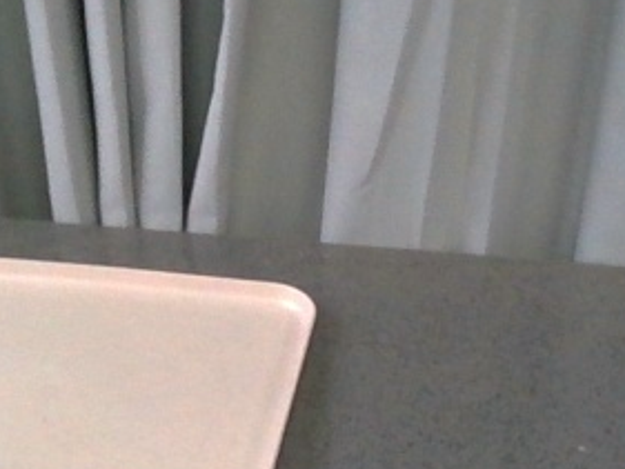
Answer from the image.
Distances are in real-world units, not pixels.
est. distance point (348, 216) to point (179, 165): 135 mm
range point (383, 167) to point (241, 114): 113 mm
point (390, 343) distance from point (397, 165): 143 mm
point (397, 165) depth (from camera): 657 mm
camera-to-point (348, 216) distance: 682 mm
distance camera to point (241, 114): 671 mm
